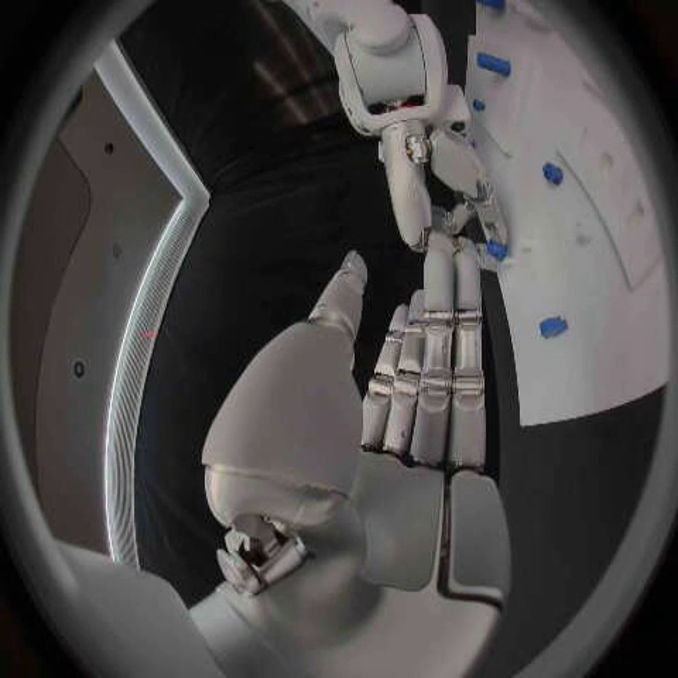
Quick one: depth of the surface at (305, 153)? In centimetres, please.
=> Approximately 107.2 centimetres.
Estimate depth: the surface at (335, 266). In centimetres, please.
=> The surface at (335, 266) sits about 74.6 centimetres away.
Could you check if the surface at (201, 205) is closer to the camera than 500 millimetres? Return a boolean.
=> false
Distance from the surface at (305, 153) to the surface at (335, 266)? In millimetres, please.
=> They're about 900 millimetres apart.
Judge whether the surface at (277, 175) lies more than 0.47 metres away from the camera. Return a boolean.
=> true
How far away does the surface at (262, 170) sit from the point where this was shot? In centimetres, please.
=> Close to 114.1 centimetres.
